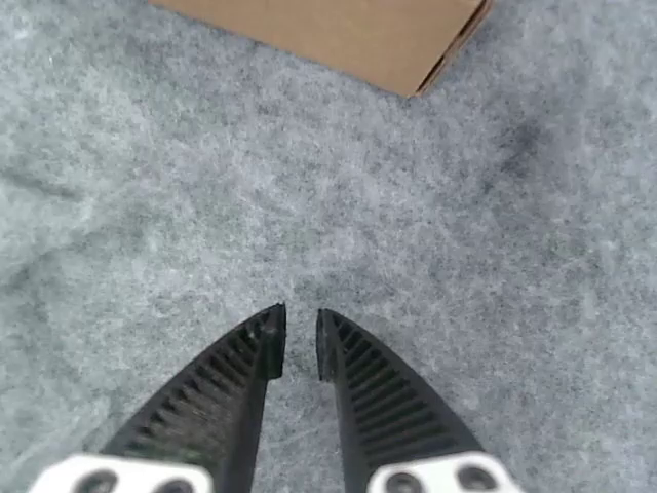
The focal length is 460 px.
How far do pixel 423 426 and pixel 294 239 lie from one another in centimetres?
7.2

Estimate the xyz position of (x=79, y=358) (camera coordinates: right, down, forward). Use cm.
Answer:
(-7.3, 3.2, 13.2)

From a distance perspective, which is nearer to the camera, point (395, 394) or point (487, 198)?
point (395, 394)

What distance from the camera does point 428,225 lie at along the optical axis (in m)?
0.149

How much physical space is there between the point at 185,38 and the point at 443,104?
0.278 ft

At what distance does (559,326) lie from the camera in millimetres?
152

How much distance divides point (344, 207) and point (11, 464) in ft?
0.389

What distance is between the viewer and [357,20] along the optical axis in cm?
12.6

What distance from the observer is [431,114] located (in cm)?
15.2

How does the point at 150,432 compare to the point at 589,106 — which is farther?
the point at 589,106

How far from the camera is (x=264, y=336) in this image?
11.4cm

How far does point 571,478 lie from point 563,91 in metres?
0.127

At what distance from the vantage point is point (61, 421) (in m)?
0.128

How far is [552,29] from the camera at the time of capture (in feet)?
0.522

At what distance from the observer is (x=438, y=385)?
0.477 feet

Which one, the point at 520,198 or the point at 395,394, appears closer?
the point at 395,394

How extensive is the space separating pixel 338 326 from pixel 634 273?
0.105 metres

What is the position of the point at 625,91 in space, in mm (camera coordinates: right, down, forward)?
(99, -54, 160)

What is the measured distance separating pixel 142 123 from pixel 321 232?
63 mm

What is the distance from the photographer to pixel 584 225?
15.5cm

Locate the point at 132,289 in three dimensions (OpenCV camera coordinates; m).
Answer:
(-0.060, 0.012, 0.136)
